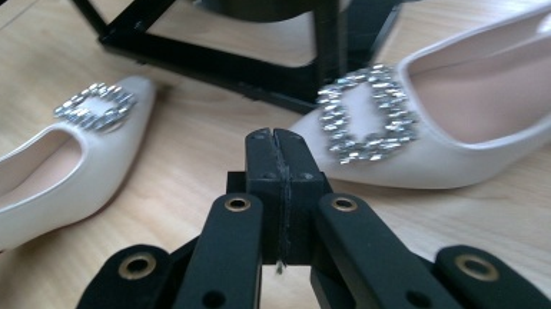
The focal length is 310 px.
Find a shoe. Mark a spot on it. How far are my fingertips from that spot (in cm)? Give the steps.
Where the fingertips would meet: pixel (271, 156), depth ~ 11.2 cm
Shoe: pixel (451, 110), depth ~ 17.6 cm
Forward = object depth - fingertip depth = 17.6 - 11.2 = 6.4 cm
Right of the fingertips ~ 10.8 cm
Down from the fingertips ~ -2.2 cm
Distance = sqrt(forward**2 + right**2 + down**2) = sqrt(6.4**2 + 10.8**2 + (-2.2)**2) = 12.7 cm
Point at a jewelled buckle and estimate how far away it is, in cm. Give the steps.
Position in the image: (381, 143)
Edges: (328, 134), (407, 97)
Apparent size = sqrt((407 - 328)**2 + (134 - 97)**2) = 87 px
Actual size ~ 4.1 cm
Distance = focal length * actual size / apparent size = 310 * 4.1 / 87 = 14.6 cm
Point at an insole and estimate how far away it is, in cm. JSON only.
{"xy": [484, 96], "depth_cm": 16.9}
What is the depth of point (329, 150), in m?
0.158
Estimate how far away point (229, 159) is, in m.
0.213
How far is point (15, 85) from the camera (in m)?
0.342
